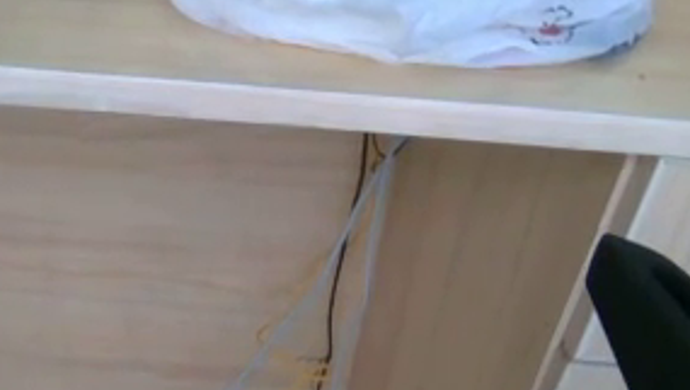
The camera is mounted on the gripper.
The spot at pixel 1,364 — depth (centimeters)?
107.9 cm
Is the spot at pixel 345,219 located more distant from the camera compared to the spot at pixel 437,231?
yes
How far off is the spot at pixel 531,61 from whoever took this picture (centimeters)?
43.5 cm
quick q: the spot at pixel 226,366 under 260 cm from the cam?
yes
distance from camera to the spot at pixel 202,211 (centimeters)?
97.5 cm
